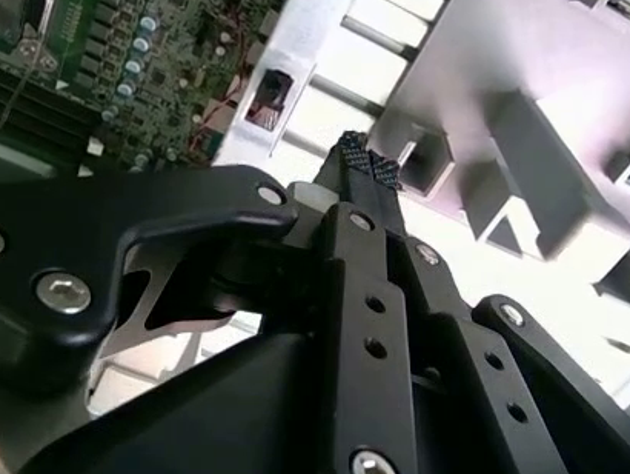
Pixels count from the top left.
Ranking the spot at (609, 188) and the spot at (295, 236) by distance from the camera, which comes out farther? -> spot at (609, 188)
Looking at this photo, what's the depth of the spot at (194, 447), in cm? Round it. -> 7
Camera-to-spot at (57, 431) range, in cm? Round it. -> 7
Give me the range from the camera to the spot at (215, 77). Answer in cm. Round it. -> 34
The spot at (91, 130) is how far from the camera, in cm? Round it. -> 36
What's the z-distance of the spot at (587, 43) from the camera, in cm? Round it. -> 34
